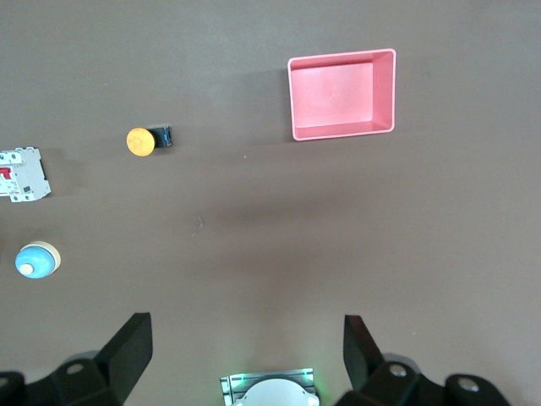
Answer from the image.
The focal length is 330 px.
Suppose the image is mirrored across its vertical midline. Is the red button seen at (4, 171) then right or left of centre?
right
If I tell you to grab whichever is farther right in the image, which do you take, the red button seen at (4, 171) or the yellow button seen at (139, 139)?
the yellow button
